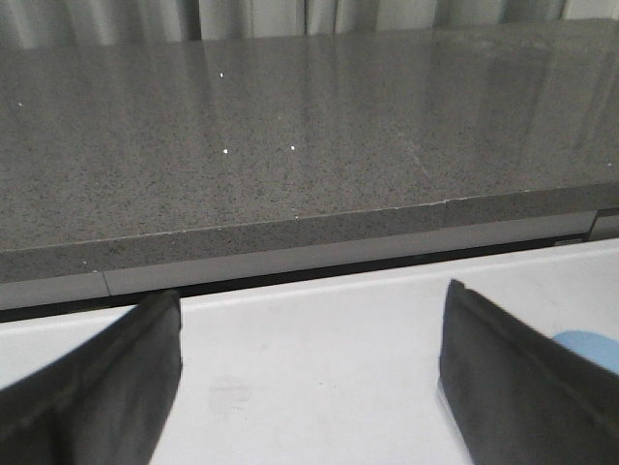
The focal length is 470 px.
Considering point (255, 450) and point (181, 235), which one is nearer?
point (255, 450)

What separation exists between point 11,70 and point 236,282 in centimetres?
62.0

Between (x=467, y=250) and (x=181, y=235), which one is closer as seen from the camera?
(x=181, y=235)

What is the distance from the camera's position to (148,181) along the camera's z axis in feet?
1.78

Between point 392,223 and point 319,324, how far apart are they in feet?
0.44

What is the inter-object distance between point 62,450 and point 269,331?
433mm

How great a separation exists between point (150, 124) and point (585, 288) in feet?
1.92

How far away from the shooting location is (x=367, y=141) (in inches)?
24.47

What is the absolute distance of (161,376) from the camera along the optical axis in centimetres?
9.9

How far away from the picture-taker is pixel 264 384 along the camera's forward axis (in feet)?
1.45

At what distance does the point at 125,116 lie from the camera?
2.234 ft

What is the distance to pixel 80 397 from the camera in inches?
2.80

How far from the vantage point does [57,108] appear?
27.62 inches

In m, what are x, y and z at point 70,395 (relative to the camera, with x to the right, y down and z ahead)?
(-0.035, 0.027, 0.069)

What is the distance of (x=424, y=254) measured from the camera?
22.70 inches

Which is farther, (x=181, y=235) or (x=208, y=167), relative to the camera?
(x=208, y=167)

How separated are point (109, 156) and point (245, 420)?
0.36 metres

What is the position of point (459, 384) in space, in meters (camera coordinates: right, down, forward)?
(0.032, 0.038, 0.104)

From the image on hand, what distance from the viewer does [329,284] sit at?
545 mm

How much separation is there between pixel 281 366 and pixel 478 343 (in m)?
0.39

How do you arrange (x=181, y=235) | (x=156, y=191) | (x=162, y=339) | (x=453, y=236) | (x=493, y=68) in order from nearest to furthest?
(x=162, y=339) → (x=181, y=235) → (x=156, y=191) → (x=453, y=236) → (x=493, y=68)

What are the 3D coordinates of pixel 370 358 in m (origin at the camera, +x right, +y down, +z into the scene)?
(0.059, 0.144, 0.464)

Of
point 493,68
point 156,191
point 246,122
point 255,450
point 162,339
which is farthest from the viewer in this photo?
point 493,68
